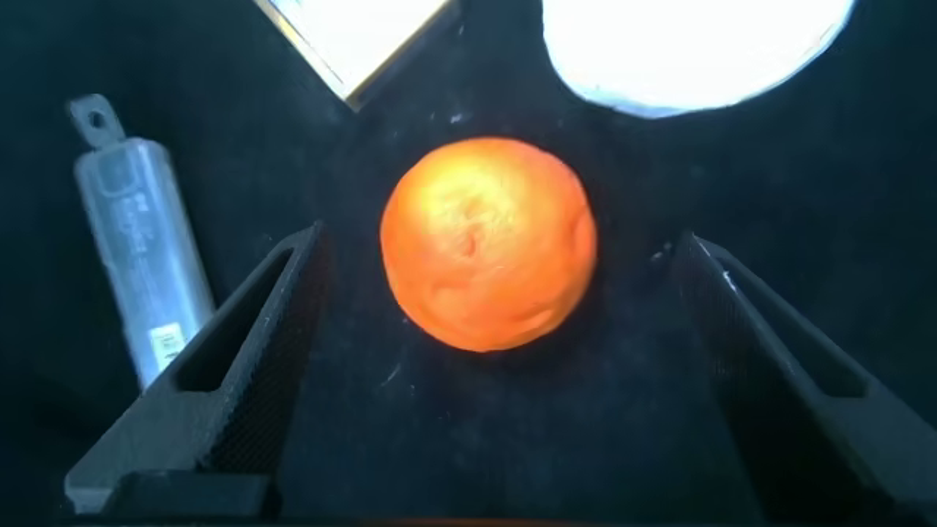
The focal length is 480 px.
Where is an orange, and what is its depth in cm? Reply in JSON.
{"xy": [491, 243], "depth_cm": 13.3}
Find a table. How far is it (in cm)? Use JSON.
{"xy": [615, 438], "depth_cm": 19.7}
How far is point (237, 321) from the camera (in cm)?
9.3
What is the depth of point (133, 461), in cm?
6.7
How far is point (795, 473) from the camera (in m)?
0.077
